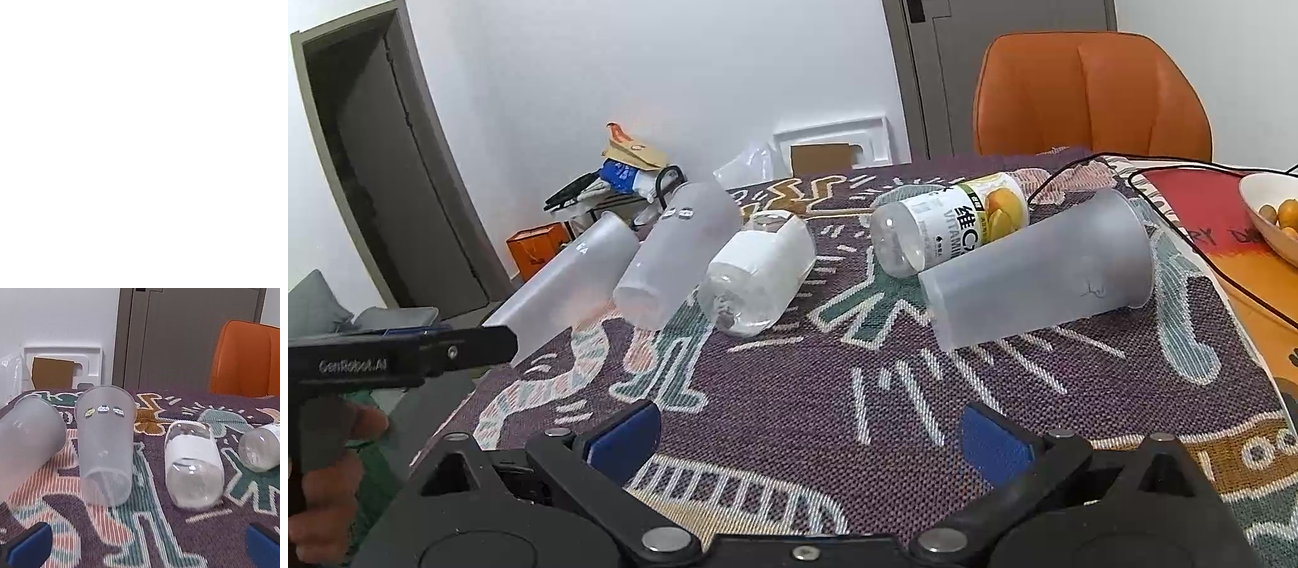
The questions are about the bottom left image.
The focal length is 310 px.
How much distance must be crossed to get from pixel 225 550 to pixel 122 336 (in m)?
1.608

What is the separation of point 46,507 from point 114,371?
1.579 m

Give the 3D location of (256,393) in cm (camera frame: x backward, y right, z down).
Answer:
(-94.1, 37.1, -11.4)

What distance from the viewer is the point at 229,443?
48.7 cm

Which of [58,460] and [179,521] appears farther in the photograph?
[58,460]

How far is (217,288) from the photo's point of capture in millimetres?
1685

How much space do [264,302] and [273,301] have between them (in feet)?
0.334

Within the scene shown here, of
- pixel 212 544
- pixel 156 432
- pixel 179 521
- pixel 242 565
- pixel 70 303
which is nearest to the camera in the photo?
pixel 242 565

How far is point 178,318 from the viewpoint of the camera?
5.719 feet

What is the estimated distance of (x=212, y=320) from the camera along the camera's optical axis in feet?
5.816

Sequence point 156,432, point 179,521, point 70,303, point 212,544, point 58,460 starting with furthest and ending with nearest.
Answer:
point 70,303, point 156,432, point 58,460, point 179,521, point 212,544

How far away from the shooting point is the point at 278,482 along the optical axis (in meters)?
0.400

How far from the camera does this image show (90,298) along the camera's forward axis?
163.5 centimetres

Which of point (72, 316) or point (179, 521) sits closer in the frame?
point (179, 521)

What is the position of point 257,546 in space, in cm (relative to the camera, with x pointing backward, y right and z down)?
(-12.0, 5.1, 5.0)

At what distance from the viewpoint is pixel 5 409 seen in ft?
1.718

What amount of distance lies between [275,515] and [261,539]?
26.0 cm

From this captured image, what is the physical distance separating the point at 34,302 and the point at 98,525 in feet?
5.311

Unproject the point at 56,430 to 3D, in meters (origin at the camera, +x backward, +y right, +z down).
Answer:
(-0.361, -0.099, 0.002)

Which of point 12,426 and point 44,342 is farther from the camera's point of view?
point 44,342

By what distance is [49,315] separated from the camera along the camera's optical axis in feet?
5.389

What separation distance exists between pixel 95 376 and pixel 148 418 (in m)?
1.331

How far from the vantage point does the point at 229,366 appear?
858 millimetres
